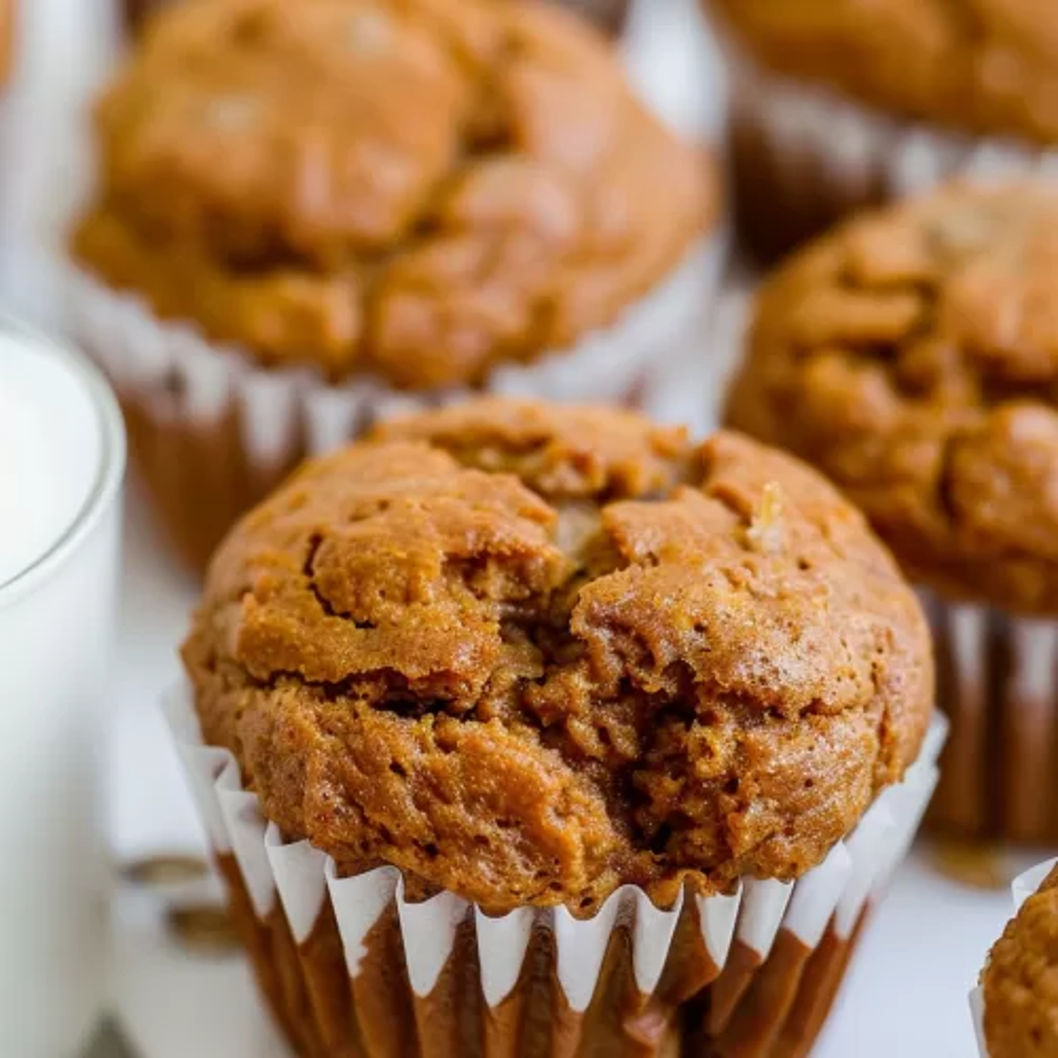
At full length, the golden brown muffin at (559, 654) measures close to 6.4cm.
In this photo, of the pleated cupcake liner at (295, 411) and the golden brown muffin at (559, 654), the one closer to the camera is the golden brown muffin.
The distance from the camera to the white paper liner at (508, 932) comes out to 21.8cm.
